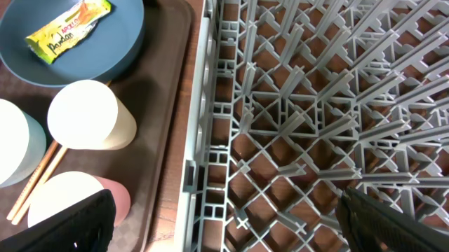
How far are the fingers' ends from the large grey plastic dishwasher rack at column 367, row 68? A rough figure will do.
33 centimeters

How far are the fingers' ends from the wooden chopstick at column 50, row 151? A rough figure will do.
31 centimeters

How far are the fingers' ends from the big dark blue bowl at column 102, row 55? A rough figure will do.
34 centimeters

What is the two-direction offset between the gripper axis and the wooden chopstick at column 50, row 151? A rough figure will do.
left 23 centimeters, then down 9 centimeters

